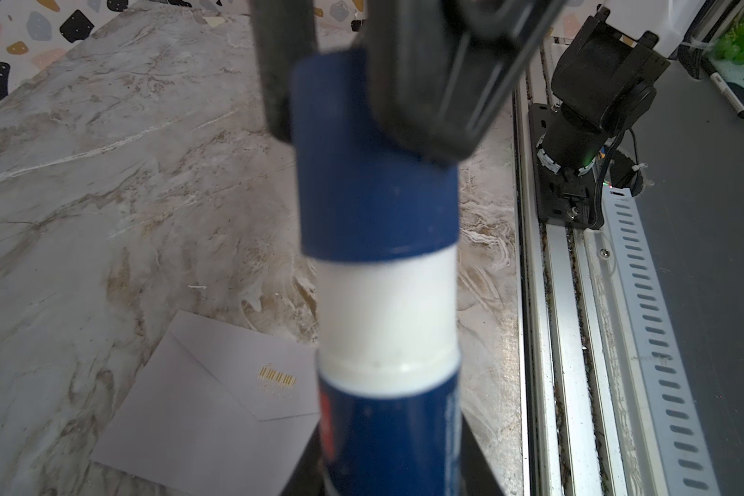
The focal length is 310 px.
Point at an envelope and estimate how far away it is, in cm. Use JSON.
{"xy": [213, 423], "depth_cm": 24.3}
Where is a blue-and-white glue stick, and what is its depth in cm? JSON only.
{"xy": [373, 462], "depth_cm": 4.8}
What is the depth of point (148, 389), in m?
0.252
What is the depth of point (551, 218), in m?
0.350
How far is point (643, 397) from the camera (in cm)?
26.4
